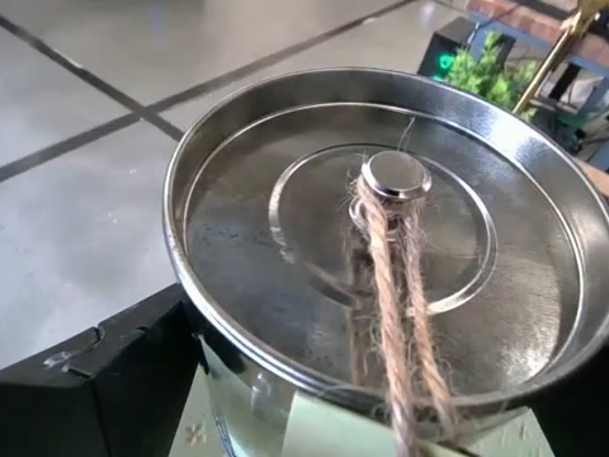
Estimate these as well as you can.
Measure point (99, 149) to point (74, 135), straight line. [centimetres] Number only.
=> 13.8
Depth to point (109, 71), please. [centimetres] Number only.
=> 219.6
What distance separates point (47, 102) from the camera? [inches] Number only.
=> 75.6
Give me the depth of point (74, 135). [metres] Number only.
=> 1.804
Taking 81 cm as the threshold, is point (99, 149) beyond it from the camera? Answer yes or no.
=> yes
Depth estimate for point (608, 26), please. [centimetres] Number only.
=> 139.0
